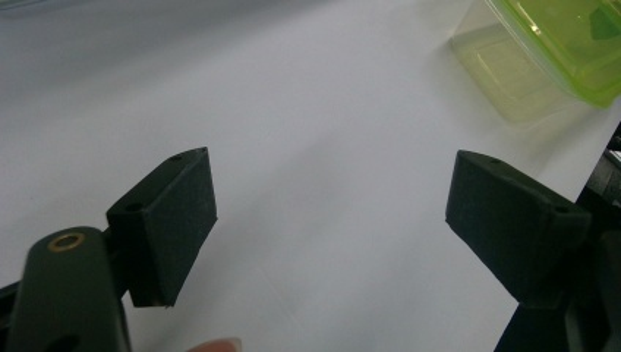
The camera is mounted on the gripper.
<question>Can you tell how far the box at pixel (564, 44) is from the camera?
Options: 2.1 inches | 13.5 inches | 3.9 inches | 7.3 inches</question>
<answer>7.3 inches</answer>
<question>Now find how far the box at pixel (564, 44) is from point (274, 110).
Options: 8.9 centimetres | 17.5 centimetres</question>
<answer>17.5 centimetres</answer>
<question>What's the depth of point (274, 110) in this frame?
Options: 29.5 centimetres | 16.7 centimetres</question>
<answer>16.7 centimetres</answer>
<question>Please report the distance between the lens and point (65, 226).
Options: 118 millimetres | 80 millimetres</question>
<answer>118 millimetres</answer>
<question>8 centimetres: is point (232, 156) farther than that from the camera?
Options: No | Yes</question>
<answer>Yes</answer>
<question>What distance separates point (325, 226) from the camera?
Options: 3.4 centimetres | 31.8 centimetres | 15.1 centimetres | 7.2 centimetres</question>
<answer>15.1 centimetres</answer>
